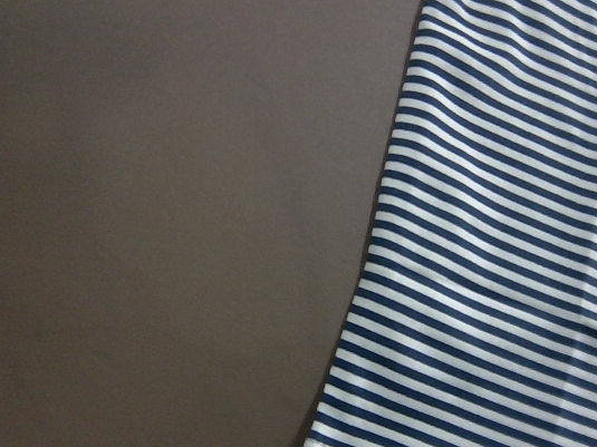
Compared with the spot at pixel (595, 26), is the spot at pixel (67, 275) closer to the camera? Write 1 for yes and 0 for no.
1
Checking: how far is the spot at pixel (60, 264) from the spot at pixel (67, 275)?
That's roughly 0.4 cm.
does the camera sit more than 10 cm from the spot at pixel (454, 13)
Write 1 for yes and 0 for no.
1
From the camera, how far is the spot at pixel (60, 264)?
The camera is 17.2 cm from the spot at pixel (60, 264).
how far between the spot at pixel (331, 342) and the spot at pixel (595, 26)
Roughly 16.5 cm in a straight line.
